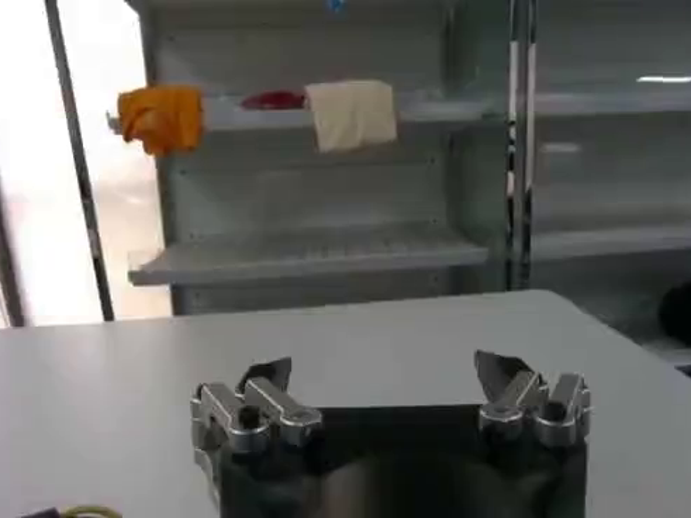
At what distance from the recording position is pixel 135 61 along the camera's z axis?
162.4cm

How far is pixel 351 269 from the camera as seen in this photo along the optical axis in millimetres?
1179

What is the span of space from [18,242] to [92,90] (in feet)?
2.062

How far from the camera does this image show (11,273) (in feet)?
5.920

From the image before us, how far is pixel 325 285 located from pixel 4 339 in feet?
3.336

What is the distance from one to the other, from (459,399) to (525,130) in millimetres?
824

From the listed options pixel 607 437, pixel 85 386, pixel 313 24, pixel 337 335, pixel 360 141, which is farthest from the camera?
pixel 313 24

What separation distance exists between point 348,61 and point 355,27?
10.0 centimetres

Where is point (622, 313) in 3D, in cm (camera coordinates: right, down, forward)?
(99.0, 19.3, 159.1)

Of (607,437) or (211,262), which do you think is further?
(211,262)

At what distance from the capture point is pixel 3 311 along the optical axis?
1.841 meters

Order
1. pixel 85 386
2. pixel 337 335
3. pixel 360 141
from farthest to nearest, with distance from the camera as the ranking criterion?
pixel 360 141 → pixel 337 335 → pixel 85 386

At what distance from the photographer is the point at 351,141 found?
1126 millimetres

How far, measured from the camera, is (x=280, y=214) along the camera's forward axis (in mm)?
1535

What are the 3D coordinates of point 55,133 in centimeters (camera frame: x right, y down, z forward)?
(-101.4, -44.0, 170.0)

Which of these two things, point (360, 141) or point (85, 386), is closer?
point (85, 386)

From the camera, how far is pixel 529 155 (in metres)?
1.049

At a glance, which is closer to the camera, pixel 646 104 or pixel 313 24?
pixel 646 104

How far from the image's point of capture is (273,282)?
1542mm

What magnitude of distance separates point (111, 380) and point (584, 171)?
1543mm

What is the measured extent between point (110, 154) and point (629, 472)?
1809 mm

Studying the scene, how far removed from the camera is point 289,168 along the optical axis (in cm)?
150.2

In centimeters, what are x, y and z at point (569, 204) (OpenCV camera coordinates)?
(77.2, -18.6, 155.9)
